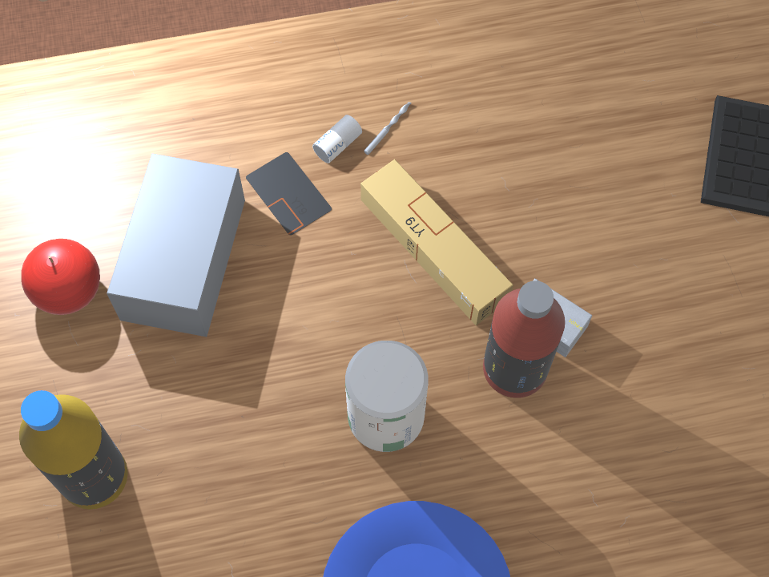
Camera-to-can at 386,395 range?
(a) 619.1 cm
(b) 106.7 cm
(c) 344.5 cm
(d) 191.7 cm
b
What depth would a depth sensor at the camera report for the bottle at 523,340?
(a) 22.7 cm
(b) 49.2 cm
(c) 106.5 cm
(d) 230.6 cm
c
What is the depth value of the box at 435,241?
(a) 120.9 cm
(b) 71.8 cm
a
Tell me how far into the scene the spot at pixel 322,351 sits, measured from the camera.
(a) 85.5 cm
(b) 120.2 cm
b
